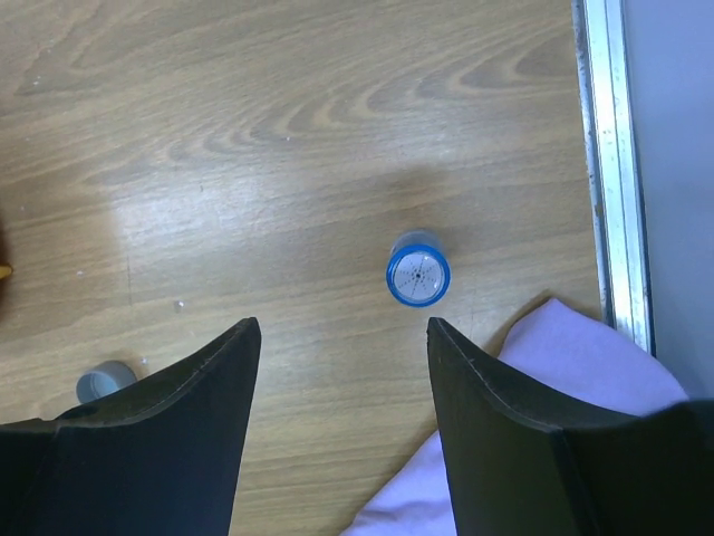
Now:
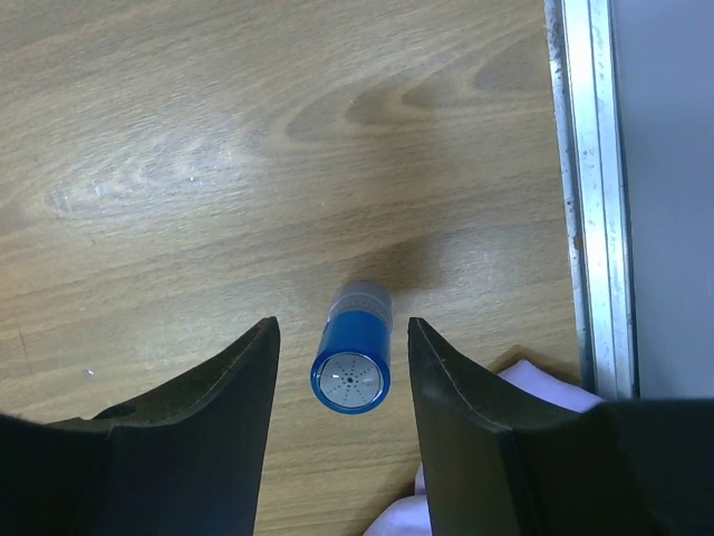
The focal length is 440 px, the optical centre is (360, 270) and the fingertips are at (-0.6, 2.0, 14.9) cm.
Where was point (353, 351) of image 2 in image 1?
[421, 251]
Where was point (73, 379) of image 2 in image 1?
[164, 310]
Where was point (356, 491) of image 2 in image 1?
[400, 427]
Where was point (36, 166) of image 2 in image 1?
[166, 126]
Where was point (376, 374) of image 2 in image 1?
[439, 271]
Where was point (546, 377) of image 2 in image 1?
[572, 312]
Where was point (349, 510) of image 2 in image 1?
[393, 446]
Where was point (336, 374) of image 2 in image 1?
[407, 270]
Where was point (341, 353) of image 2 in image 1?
[412, 253]
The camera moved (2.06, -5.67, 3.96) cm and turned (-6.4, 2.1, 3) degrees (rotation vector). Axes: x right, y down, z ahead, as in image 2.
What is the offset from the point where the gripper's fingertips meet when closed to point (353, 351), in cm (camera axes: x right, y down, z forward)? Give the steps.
Same point in image 1: (421, 251)
Lens distortion: small
Without the rotation = (421, 251) rotated by (6.4, -2.1, -3) degrees = (403, 199)
Shift in y = 199 - 351 = -152 px
Pixels from centre = 199 - 270 = -71 px
Depth = (focal length · move down - pixels from centre · move ahead) / shift = (440 · (-5.67) - (-71) · 3.96) / (-152) = (-2494.8 - (-281.16)) / (-152) = -2213.64 / (-152) = 14.6 cm
Right of the camera = (x - centre x) · depth / focal length = (353 - 360) · 14.6 / 440 = -0.2 cm
Down from the camera = (y - centre y) · depth / focal length = (351 - 270) · 14.6 / 440 = 2.7 cm
Offset = (right, down, depth) - fingertips = (-0.2, 2.7, 14.6) - (-0.6, 2.0, 14.9) = (0.4, 0.7, -0.3) cm
Would the fingertips close on that exact spot? yes
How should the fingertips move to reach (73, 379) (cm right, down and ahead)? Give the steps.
Same point in image 1: (164, 310)
Lens distortion: small
Without the rotation = (164, 310) rotated by (6.4, -2.1, -3) degrees = (147, 272)
Shift in y = 272 - 379 = -107 px
Pixels from centre = 272 - 270 = 2 px
Depth = (focal length · move down - pixels from centre · move ahead) / shift = (440 · (-5.67) - 2 · 3.96) / (-107) = (-2494.8 - 7.92) / (-107) = -2502.72 / (-107) = 23.4 cm
Right of the camera ≈ -15.5 cm
Down from the camera ≈ 5.9 cm
Offset = (right, down, depth) - fingertips = (-15.5, 5.9, 23.4) - (-0.6, 2.0, 14.9) = (-14.9, 3.9, 8.5) cm
Would the fingertips close on that exact spot? no
